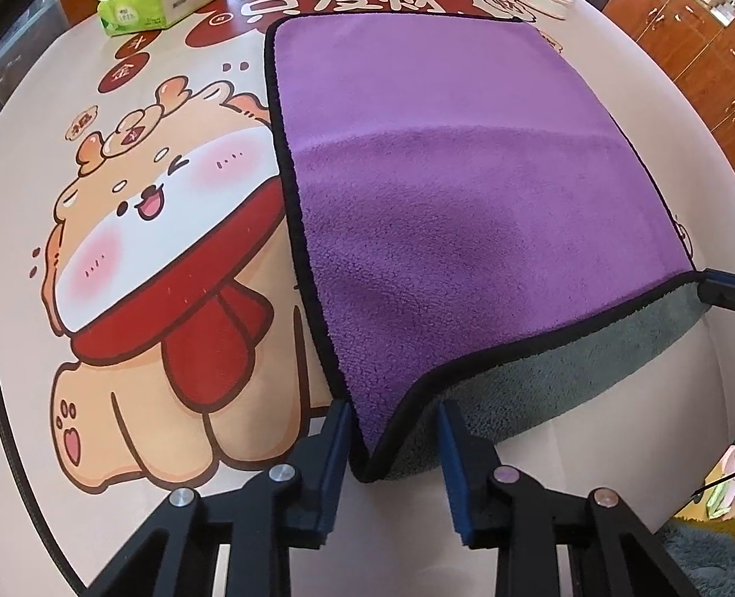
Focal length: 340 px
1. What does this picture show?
A black gripper is at the corner of a cloth with a dark border, lying on a table surface decorated with a cartoon animal.
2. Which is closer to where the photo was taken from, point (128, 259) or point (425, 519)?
point (425, 519)
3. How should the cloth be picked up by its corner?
Pinch the corner firmly between the jaws and lift it slowly so that it doesn't slip out.
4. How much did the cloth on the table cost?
Can't tell from the photo.
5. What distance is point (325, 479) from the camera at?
about 0.073 m
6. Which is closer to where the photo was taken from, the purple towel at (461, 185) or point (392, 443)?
point (392, 443)
